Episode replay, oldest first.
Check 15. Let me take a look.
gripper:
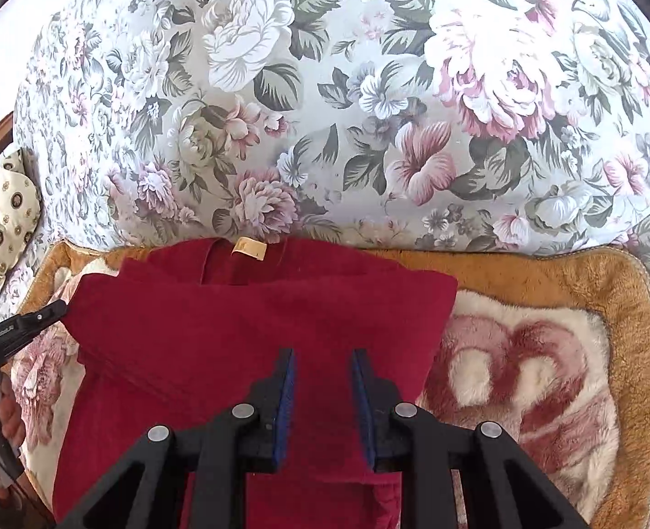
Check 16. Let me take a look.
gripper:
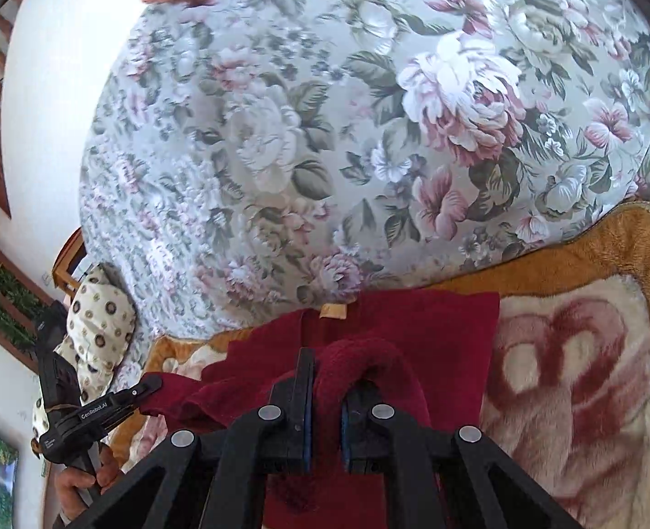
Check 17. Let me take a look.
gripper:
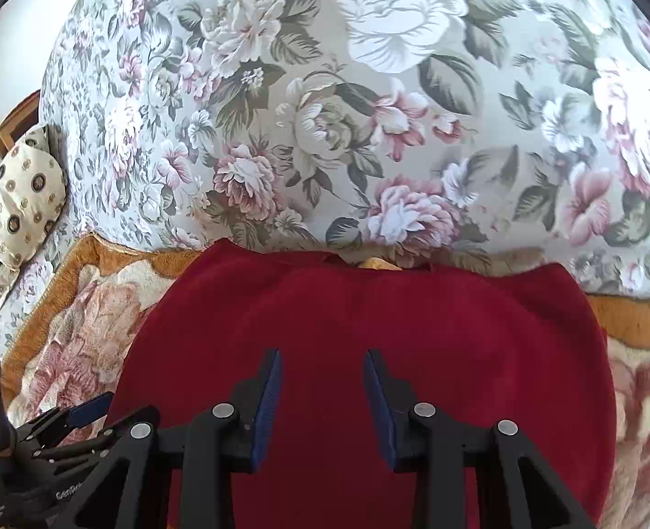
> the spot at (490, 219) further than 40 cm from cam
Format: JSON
{"estimate": false}
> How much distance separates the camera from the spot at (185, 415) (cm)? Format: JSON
{"estimate_cm": 16.3}
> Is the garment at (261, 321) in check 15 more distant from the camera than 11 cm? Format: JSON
{"estimate": true}
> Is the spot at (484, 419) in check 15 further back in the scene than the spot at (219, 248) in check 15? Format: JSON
{"estimate": false}
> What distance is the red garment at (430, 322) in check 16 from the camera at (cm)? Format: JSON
{"estimate_cm": 23.0}
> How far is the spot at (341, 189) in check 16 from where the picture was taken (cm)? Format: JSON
{"estimate_cm": 28.9}
